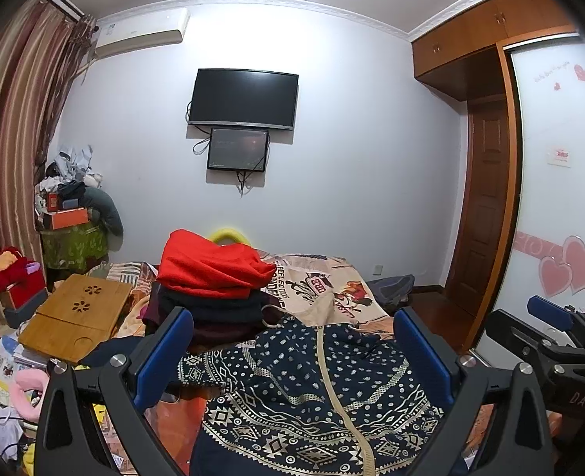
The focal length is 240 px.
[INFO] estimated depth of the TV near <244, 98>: 134 centimeters
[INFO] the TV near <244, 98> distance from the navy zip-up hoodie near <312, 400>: 159 centimeters
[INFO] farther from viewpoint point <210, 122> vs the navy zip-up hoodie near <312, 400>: point <210, 122>
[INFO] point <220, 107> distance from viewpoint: 133 centimeters
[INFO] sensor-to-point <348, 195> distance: 168 centimeters
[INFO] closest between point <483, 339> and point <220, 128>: point <483, 339>
